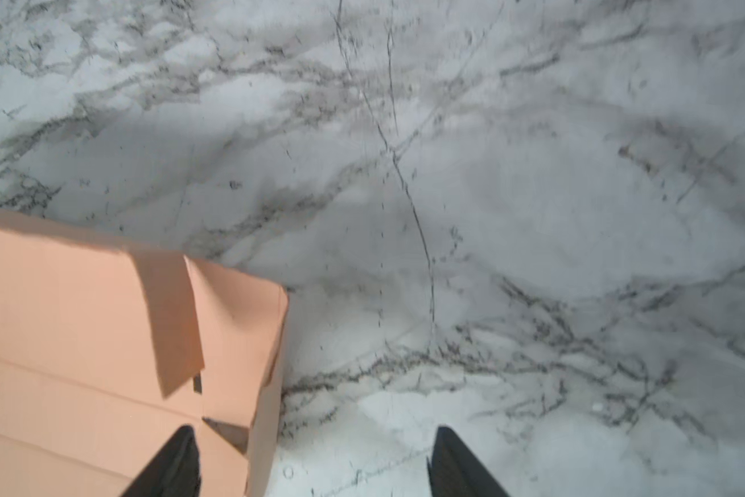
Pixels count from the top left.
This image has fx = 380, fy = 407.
Relative to the camera, the box at (52, 306) sits at a depth of 0.18 metres.
Measured against the claw, the box at (52, 306) lies left.
